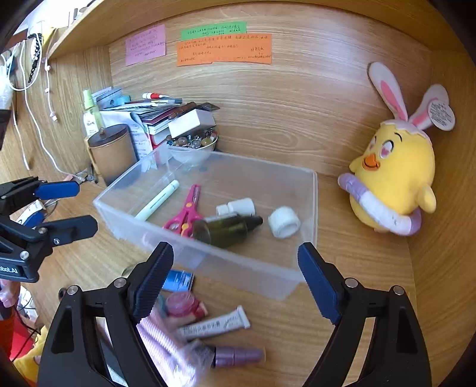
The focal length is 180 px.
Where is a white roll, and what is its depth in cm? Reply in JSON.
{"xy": [284, 222], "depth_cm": 21.8}
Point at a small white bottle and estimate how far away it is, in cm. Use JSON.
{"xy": [238, 207], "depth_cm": 24.9}
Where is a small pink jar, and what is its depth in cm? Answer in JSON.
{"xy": [184, 304], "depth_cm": 15.7}
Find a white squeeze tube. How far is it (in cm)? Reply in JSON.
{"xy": [217, 324], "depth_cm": 14.8}
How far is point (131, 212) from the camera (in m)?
0.253
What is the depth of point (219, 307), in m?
0.172
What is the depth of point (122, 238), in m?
0.235
